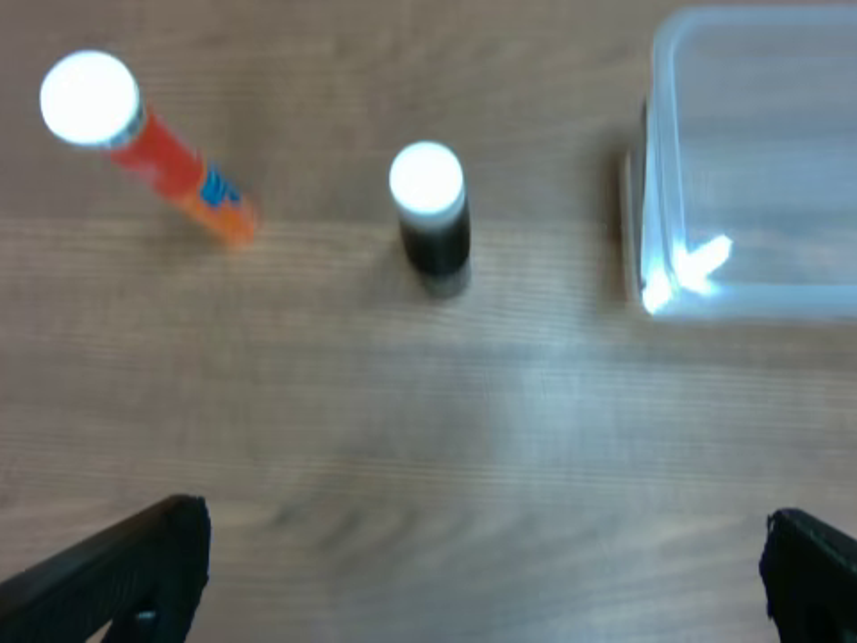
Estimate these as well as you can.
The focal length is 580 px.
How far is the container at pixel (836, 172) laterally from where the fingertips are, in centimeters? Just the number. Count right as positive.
21.2

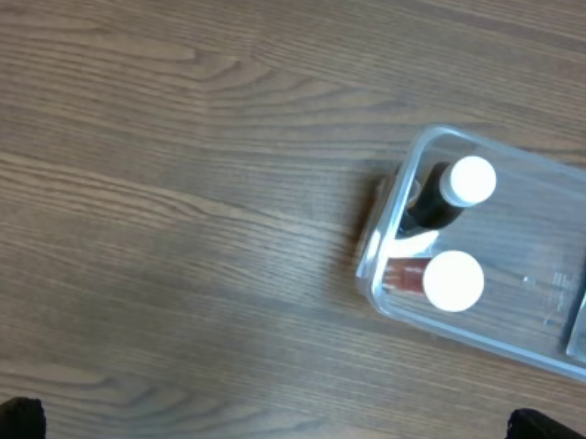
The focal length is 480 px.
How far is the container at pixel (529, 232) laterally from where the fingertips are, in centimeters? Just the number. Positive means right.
22.5

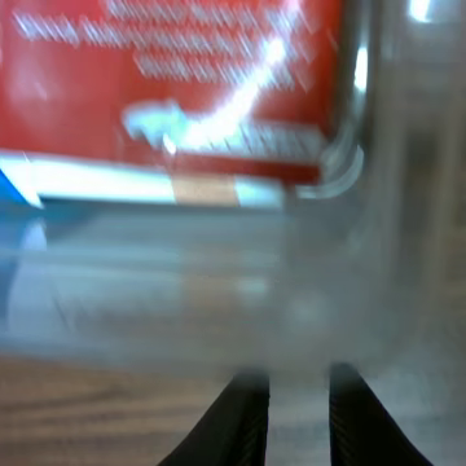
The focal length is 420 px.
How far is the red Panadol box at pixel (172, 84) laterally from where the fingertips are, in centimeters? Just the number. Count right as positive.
-3.3

